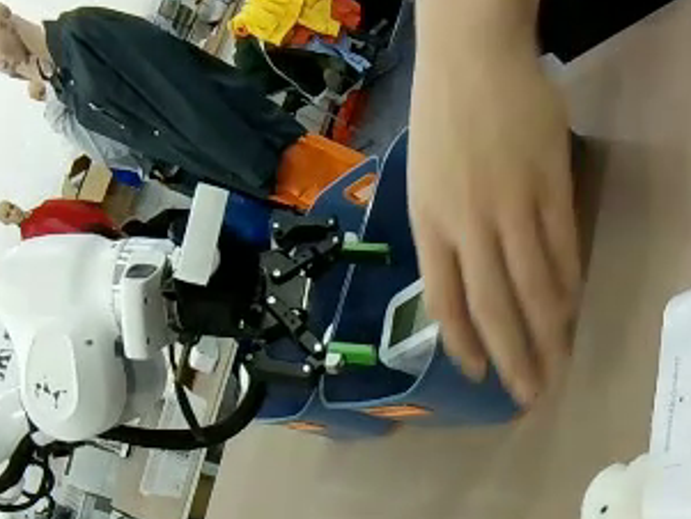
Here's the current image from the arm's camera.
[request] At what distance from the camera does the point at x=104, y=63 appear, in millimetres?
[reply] roughly 2106 mm
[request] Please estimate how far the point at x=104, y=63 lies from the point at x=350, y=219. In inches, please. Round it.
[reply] roughly 54 in
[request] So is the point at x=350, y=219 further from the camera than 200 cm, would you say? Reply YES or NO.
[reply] NO
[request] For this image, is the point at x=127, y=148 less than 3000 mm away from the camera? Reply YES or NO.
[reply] YES
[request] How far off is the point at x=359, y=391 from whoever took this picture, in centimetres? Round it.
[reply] roughly 74 cm
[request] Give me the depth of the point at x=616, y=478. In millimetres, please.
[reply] roughly 436 mm
